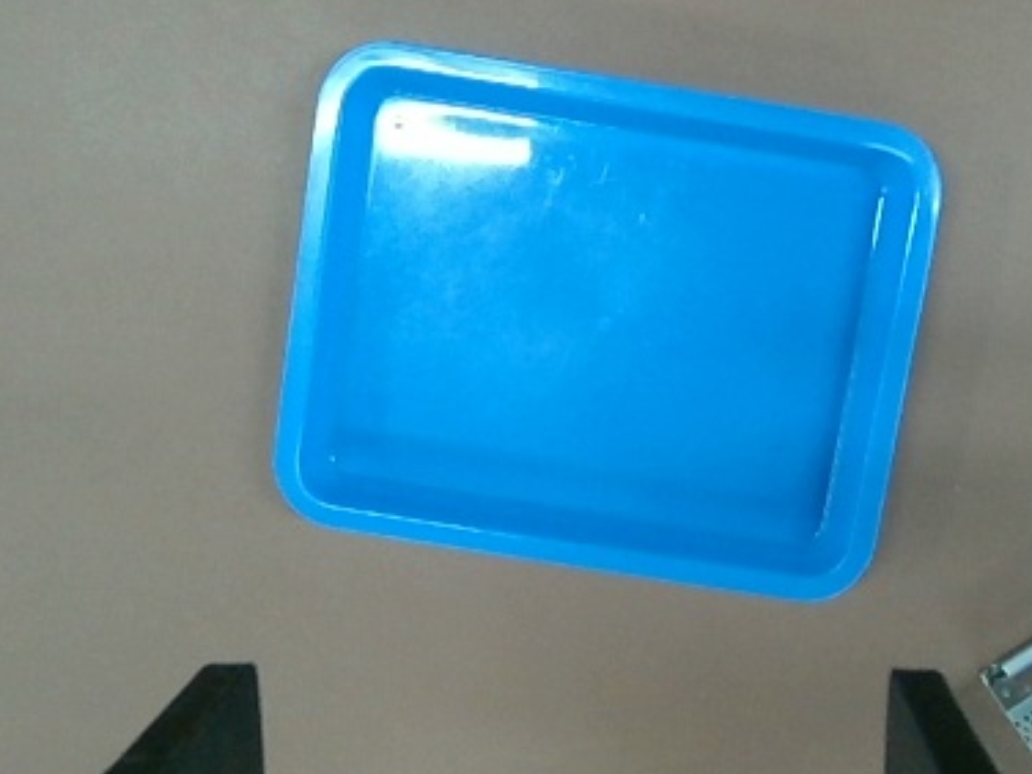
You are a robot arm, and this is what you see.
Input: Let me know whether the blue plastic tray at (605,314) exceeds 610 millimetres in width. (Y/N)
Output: N.
